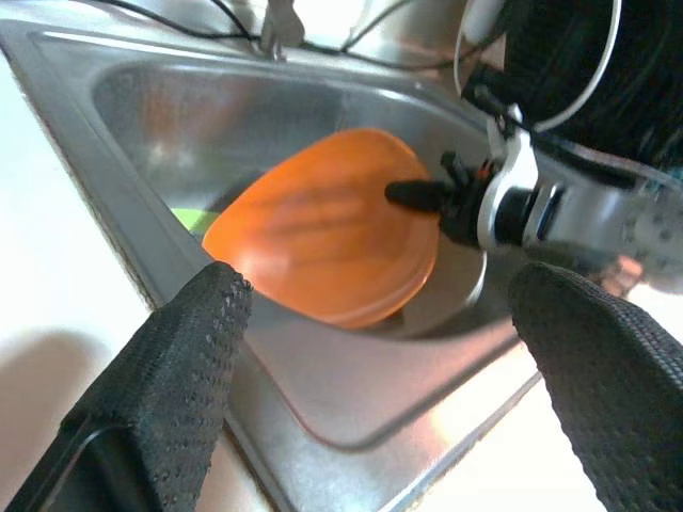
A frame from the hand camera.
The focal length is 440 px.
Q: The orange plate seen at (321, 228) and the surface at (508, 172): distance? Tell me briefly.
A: roughly 174 millimetres
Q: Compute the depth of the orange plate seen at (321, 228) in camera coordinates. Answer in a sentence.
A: That's 406 millimetres.
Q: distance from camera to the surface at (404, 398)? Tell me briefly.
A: Depth: 164 millimetres.
